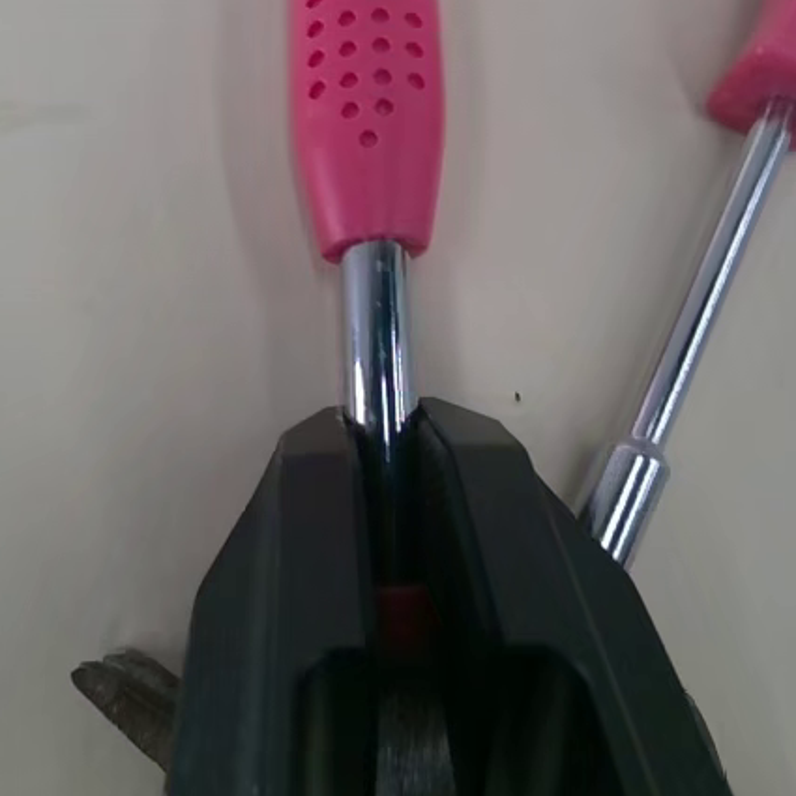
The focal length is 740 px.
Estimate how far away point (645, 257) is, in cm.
10.2
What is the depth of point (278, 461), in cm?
7.7
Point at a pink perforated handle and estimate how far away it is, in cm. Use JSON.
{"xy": [366, 81], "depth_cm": 9.6}
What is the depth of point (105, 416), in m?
0.099
